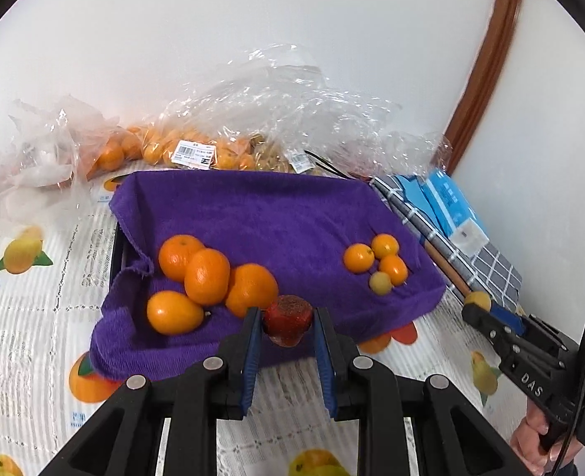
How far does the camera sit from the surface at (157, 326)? Approximately 5.9 in.
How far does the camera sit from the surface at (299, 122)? Approximately 15.8 in.
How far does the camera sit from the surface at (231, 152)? Approximately 13.4 in.
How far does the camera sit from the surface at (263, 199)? Approximately 12.6 in.
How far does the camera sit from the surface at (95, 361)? Approximately 4.5 in.
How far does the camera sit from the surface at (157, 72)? Approximately 11.8 in.
